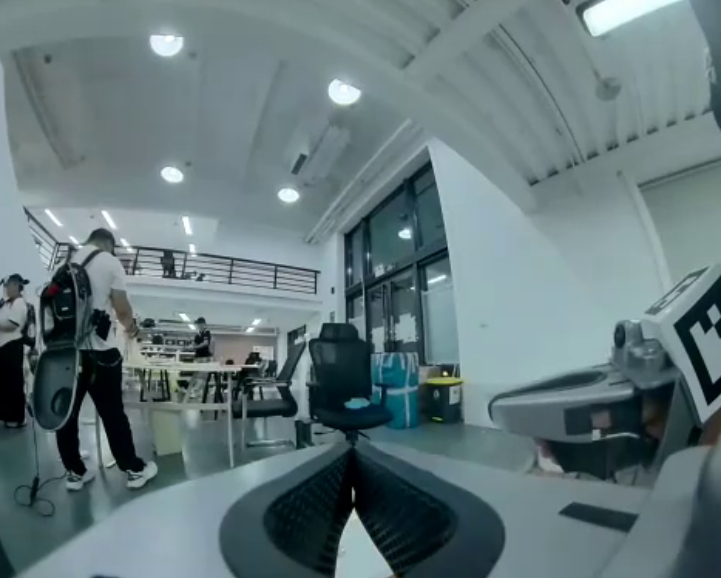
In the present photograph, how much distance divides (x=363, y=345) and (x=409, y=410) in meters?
1.084

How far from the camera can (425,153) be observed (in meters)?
4.131

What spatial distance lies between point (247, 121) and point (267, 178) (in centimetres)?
157.6

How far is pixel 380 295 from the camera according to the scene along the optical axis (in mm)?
4897

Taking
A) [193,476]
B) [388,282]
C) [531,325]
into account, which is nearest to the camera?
[193,476]

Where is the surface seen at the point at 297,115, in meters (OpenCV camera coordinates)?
(-1.161, -3.412, 4.028)

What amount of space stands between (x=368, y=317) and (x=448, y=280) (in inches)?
81.63

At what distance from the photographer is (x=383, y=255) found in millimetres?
5124

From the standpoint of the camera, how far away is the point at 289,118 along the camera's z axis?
4.071m

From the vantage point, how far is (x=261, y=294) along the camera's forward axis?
5.629 m

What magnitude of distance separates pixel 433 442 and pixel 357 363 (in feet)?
3.530

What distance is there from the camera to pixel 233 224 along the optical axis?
6.110 m

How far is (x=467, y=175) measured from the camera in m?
3.129

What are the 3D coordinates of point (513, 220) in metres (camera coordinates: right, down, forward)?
(1.788, -0.854, 2.510)

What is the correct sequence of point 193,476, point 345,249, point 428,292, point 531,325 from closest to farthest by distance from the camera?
point 193,476 → point 531,325 → point 428,292 → point 345,249

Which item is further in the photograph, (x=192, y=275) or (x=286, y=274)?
(x=286, y=274)

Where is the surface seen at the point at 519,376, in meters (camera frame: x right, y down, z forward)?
(1.731, 0.880, 2.140)

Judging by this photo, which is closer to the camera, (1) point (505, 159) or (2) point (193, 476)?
(2) point (193, 476)

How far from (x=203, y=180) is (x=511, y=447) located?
24.588 feet

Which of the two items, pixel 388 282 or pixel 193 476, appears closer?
pixel 193 476

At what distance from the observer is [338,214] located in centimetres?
596.6

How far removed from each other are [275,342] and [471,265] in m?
6.726

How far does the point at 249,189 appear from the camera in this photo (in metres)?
5.603
